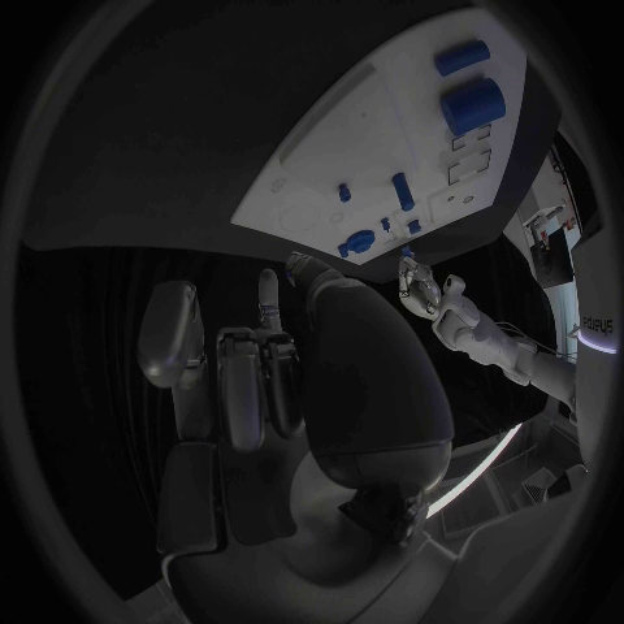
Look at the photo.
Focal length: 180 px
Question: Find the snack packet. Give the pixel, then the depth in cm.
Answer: Not in frame

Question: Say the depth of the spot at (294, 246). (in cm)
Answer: Roughly 34.3 centimetres

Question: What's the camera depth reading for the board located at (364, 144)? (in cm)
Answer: Roughly 13.4 centimetres

